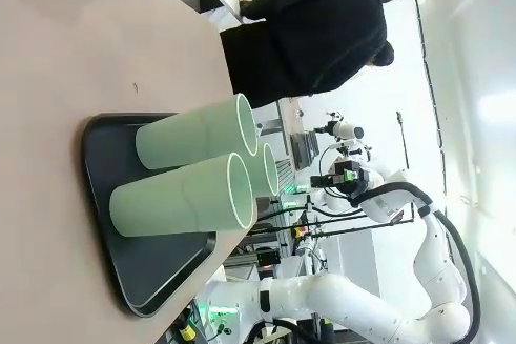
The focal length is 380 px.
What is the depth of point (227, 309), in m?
1.00
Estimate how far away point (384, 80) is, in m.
3.19
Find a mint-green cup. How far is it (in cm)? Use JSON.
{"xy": [218, 129], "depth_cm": 46.7}
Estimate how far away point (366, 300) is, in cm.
89.3
